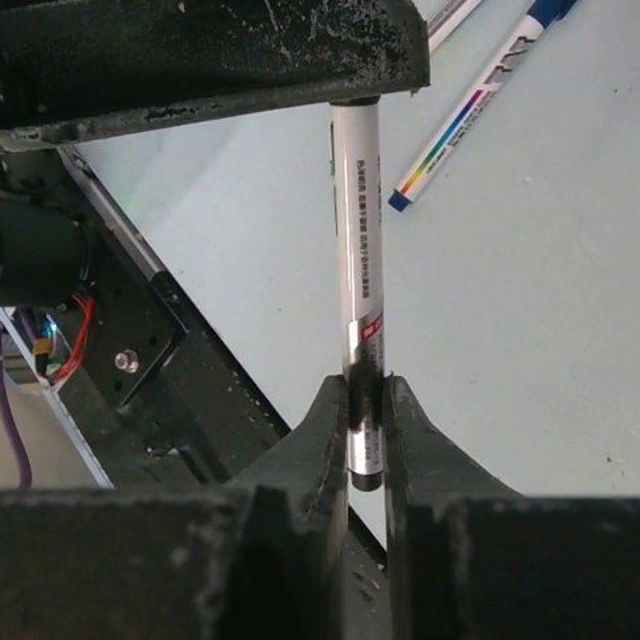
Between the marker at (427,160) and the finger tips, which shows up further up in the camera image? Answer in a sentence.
In the camera image, the marker at (427,160) appears further up.
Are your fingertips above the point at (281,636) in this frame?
Yes.
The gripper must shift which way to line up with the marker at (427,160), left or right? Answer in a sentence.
In this image, the marker at (427,160) sits on the gripper's right.
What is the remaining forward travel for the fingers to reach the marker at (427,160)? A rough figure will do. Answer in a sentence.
Ignoring sideways offset, the marker at (427,160) is ahead of the fingertips along the gripper's pointing direction by 144 mm.
